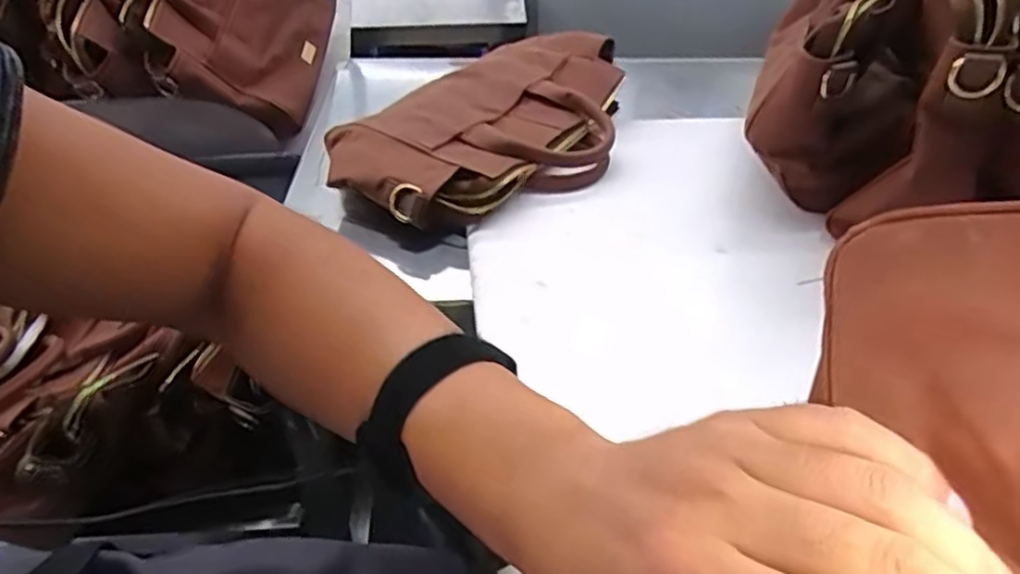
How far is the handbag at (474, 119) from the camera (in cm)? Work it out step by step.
Edges: (326, 180), (622, 83)
Physical span ≈ 28.6 cm
Span in pixels = √((622 - 326)² + (180 - 83)²) = 311 px
Focal length ≈ 710 px
Depth = focal length · physical span / span in pixels = 710 · 28.6 / 311 = 65.3 cm
